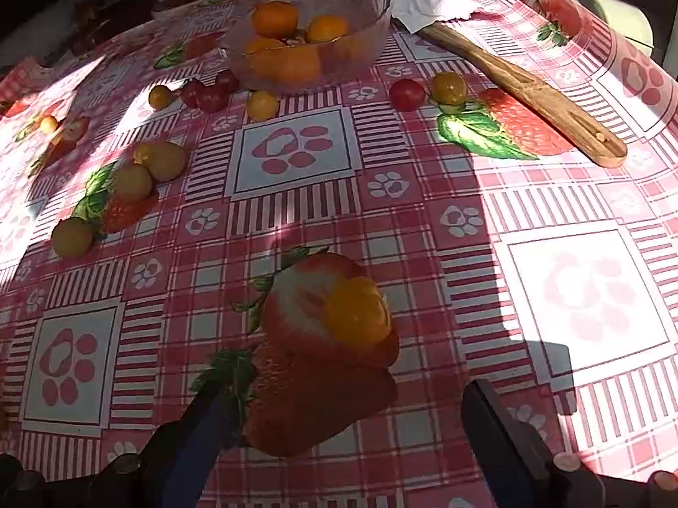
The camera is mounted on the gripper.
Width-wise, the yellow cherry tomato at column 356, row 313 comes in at 2.3 cm.
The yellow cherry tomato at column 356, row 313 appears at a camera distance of 12.8 cm.
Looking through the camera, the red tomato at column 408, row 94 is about 20.0 cm away.
